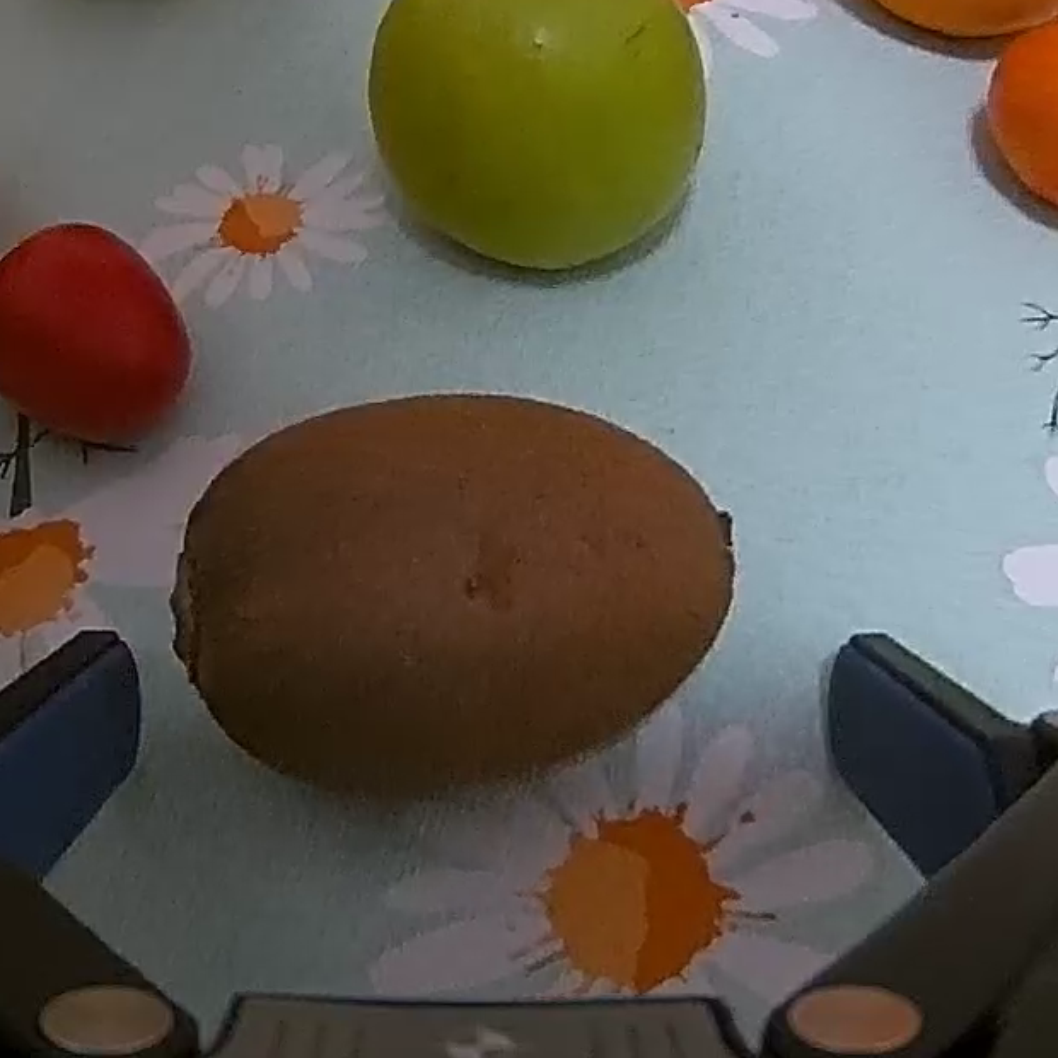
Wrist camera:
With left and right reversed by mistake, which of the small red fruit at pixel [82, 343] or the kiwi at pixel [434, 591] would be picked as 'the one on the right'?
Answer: the small red fruit
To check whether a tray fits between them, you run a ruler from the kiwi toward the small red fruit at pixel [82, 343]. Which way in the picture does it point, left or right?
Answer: left
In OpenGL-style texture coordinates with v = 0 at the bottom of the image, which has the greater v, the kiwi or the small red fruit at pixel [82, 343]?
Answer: the small red fruit
